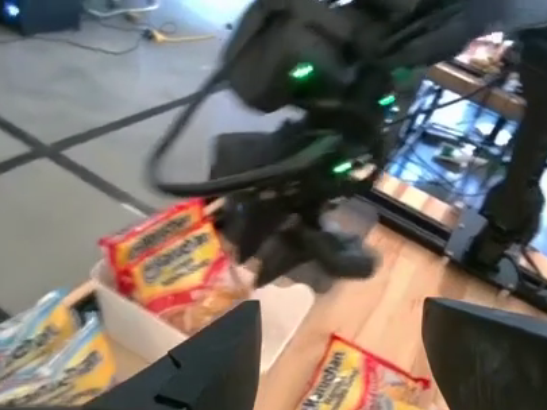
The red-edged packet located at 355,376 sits 37.3 cm from the gripper's fingertips.
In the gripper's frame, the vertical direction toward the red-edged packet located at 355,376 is down.
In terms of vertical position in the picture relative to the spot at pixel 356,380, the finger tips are further up.
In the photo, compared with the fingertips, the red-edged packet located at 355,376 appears lower.
